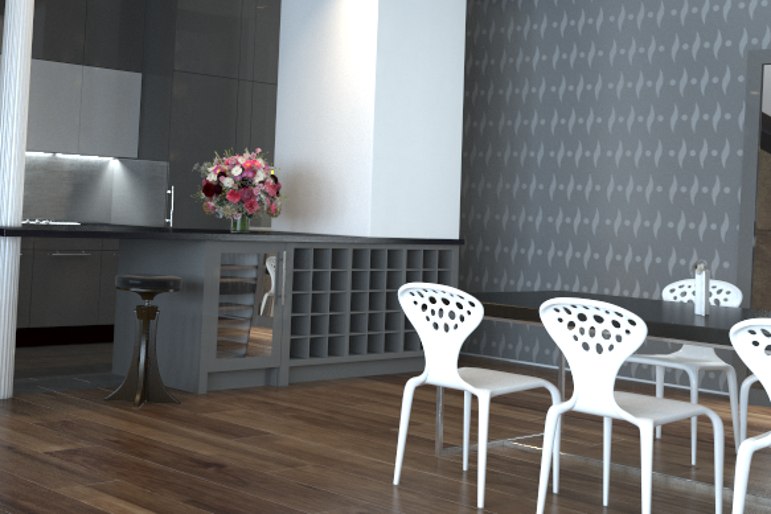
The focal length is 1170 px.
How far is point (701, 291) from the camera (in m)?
4.943
